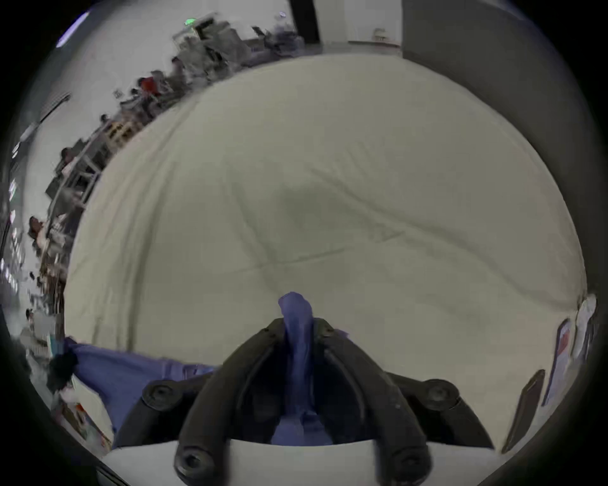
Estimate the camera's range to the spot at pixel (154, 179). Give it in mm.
About 292 mm.
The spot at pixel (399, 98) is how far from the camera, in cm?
About 28.9 cm.
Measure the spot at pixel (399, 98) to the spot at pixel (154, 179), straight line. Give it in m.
It's about 0.588 m.
